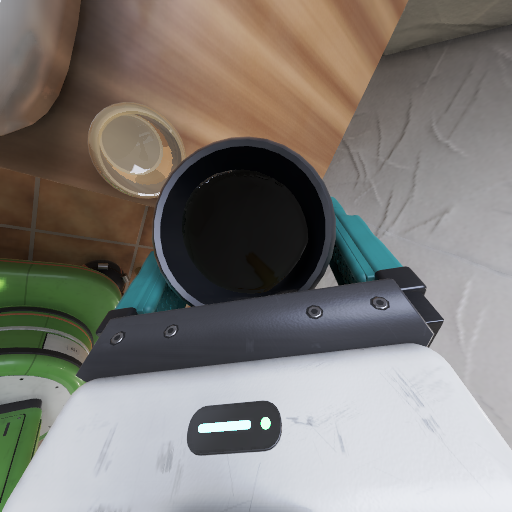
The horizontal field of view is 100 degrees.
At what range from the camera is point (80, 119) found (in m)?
0.149

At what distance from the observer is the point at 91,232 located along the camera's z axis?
901 mm

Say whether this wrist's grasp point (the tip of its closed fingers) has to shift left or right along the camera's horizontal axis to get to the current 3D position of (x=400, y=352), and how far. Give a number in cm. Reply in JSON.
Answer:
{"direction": "right", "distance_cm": 3.4}

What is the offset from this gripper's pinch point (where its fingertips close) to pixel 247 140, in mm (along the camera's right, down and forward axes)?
(-2, -28, -64)

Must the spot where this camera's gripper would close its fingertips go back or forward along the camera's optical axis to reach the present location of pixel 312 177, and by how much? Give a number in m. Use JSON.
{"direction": "back", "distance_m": 0.067}

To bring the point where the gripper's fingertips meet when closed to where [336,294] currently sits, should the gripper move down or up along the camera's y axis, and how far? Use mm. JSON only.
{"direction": "down", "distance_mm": 31}

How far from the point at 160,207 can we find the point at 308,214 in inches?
3.73

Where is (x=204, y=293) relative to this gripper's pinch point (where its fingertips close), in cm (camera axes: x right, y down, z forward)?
(-2.5, 3.9, -4.3)

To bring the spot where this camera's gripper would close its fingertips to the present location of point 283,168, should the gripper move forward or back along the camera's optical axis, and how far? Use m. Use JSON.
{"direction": "back", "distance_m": 0.048}

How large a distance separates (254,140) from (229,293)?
9.8 cm

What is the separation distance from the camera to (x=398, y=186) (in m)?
0.478

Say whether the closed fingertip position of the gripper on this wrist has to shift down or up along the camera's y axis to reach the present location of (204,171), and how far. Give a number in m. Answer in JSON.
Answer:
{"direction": "up", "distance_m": 0.022}

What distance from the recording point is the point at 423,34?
453 millimetres

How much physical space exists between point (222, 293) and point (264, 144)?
90 millimetres

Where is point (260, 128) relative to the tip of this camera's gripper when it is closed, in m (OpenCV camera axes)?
(0.006, -0.108, 0.062)

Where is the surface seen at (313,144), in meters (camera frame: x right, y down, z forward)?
(0.069, -0.133, 0.255)

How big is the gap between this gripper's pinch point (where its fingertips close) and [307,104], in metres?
0.171

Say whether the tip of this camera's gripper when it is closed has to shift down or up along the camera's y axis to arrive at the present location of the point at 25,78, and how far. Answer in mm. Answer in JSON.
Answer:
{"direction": "up", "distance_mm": 35}

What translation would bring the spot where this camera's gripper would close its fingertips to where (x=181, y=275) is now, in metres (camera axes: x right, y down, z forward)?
(-0.034, 0.029, -0.051)

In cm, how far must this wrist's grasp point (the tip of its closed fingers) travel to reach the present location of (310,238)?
4.5
